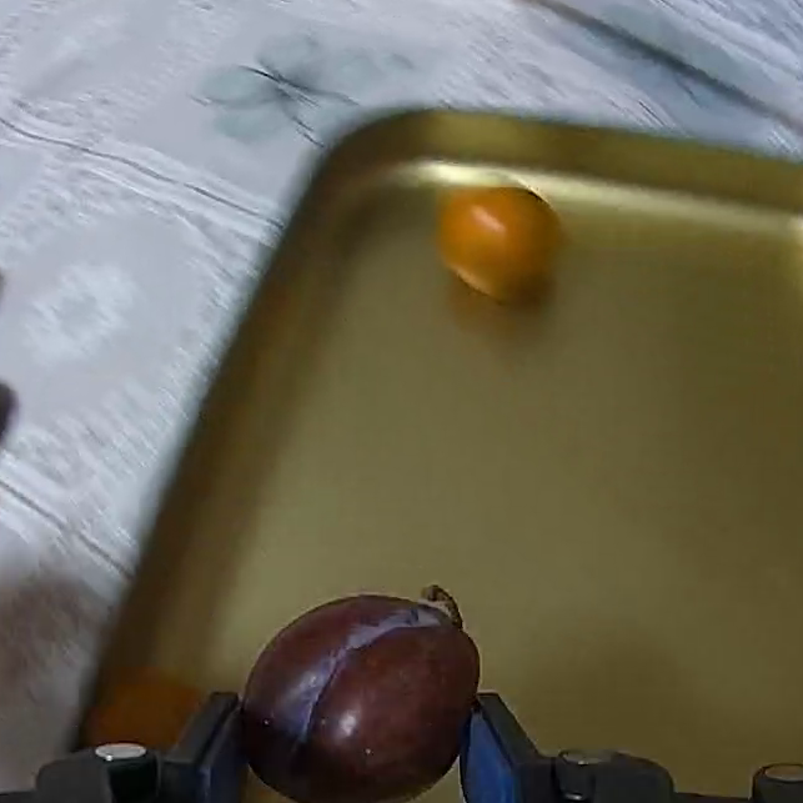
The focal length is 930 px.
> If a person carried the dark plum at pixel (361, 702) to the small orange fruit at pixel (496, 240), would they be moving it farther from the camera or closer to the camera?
farther
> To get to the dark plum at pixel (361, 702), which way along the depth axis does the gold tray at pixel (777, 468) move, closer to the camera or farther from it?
closer
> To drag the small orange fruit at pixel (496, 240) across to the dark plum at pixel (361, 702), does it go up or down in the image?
down
